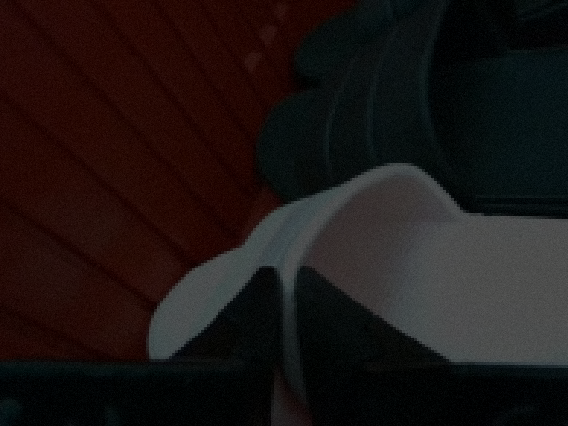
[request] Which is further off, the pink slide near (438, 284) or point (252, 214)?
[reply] Point (252, 214)
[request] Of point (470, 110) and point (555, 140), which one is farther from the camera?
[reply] Point (470, 110)
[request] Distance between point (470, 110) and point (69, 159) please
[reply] ~19 centimeters
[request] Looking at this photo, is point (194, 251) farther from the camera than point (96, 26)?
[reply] Yes
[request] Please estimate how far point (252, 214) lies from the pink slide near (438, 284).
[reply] ~14 centimeters
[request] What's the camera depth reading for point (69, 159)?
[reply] ~16 centimeters
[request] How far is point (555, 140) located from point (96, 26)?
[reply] ~20 centimeters
